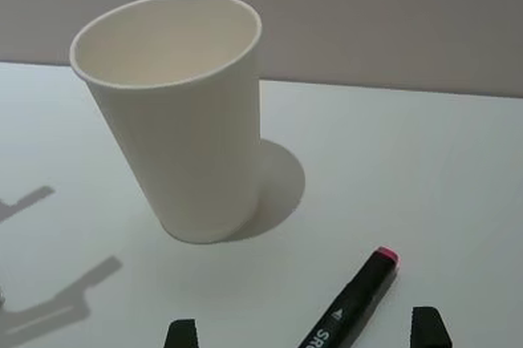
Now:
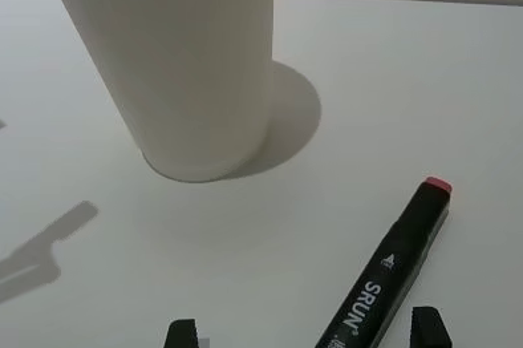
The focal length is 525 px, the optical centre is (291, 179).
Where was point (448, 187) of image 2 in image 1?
[394, 256]
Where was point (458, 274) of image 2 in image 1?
[399, 326]
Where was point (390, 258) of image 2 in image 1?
[339, 312]
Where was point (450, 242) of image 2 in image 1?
[396, 300]
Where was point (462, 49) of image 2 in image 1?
[428, 134]
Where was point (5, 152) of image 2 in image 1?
[52, 213]
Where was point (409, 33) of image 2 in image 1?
[385, 119]
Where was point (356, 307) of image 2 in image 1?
out of view
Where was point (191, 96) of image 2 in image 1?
[194, 181]
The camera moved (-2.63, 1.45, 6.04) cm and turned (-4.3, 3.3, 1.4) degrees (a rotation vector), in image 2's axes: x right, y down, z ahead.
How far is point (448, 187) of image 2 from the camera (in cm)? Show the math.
In image 1: (394, 256)
Lens distortion: small
Without the rotation = (394, 256) rotated by (4.3, -3.3, -1.4) degrees = (364, 213)
Parallax in x = 364 − 448 = -84 px
Pixels from centre = 364 − 291 = 73 px
Depth = (focal length × move right − pixels from centre × move ahead) / parallax = (525 × (-2.63) − 73 × 6.04) / (-84) = (-1380.75 − 440.92) / (-84) = -1821.67 / (-84) = 21.7 cm
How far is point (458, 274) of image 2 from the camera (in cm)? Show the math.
In image 1: (399, 326)
Lens distortion: small
Without the rotation = (399, 326) rotated by (4.3, -3.3, -1.4) degrees = (369, 281)
Parallax in x = 369 − 458 = -89 px
Pixels from centre = 369 − 291 = 78 px
Depth = (focal length × move right − pixels from centre × move ahead) / parallax = (525 × (-2.63) − 78 × 6.04) / (-89) = (-1380.75 − 471.12) / (-89) = -1851.87 / (-89) = 20.8 cm
